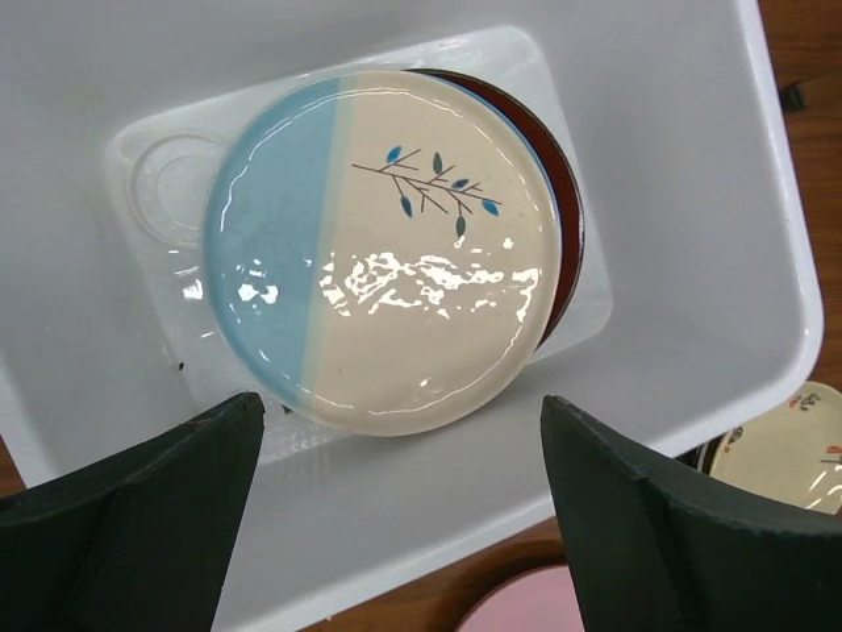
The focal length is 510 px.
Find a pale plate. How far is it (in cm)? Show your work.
Location: (382, 237)
Endpoints: (381, 71), (381, 433)
Apparent size = 433 - 71 = 362 px
True size ≈ 20.7 cm
Depth = focal length × true size / apparent size = 510 × 20.7 / 362 = 29.2 cm
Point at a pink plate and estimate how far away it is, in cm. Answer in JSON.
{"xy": [536, 602], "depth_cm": 41.1}
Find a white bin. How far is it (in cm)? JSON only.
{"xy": [691, 335], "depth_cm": 31.0}
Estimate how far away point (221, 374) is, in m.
0.33
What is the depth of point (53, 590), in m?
0.06
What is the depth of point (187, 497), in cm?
10.0
